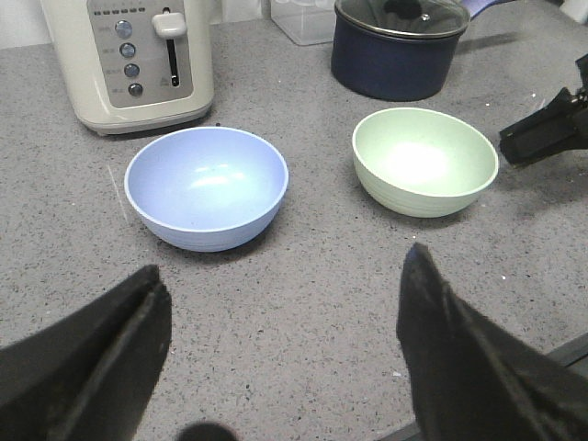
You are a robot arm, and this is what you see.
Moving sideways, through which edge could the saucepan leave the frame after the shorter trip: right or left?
Right

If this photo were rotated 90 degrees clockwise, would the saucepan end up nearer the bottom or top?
Bottom

